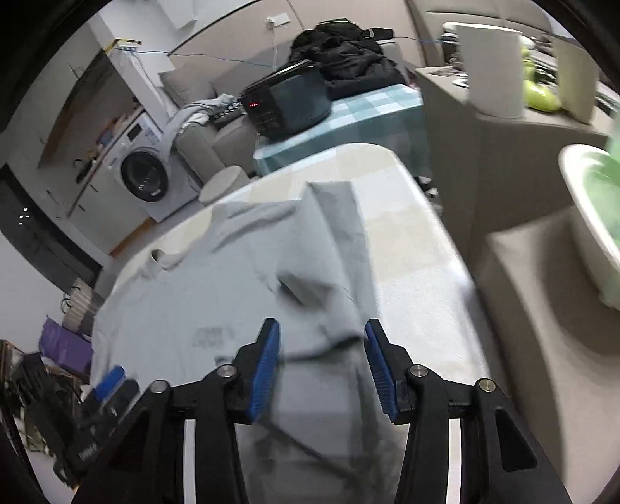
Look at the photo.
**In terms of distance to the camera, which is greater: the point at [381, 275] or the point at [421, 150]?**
The point at [421, 150].

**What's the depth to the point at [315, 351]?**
~17.4 cm.

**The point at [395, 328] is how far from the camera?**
~17.9 cm.

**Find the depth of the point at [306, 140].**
~64.9 cm.

